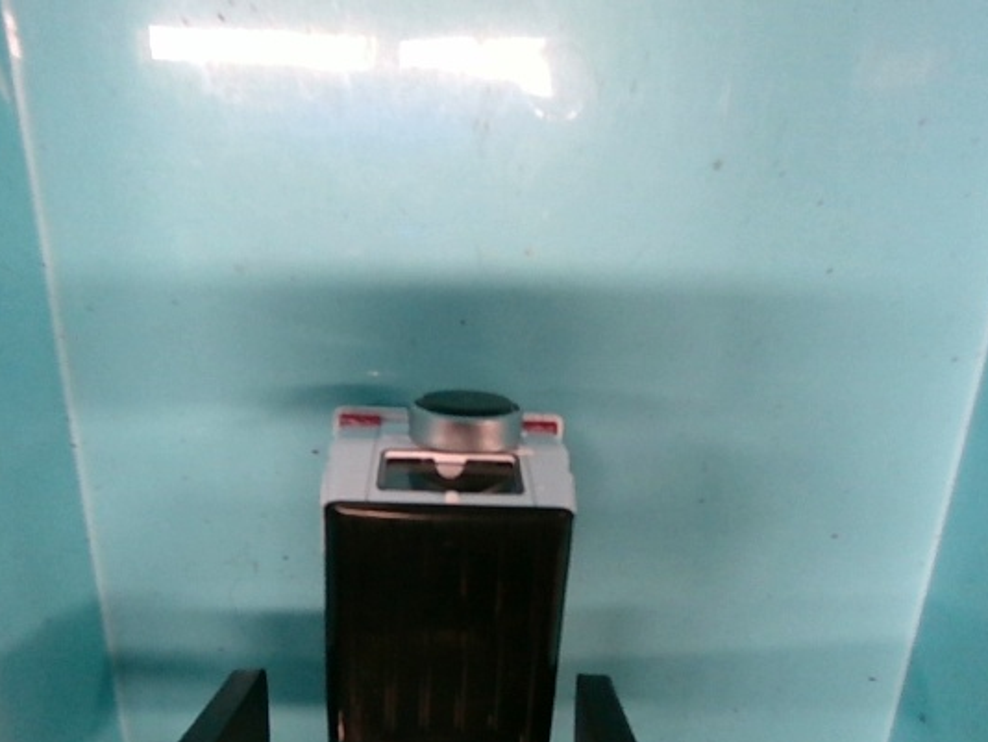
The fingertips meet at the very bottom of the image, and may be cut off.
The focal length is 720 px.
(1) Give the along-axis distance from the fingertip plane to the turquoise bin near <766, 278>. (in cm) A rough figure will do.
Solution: In the pointing direction, the distance still to close between the jaws and the turquoise bin near <766, 278> is 1 cm.
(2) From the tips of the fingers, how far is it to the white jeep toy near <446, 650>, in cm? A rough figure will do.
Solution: Distance from the claw tips to the white jeep toy near <446, 650> is estimated at 4 cm.
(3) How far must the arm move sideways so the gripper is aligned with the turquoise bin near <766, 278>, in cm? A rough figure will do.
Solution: The lateral shift required before the jaws line up with the turquoise bin near <766, 278> is 8 cm right.
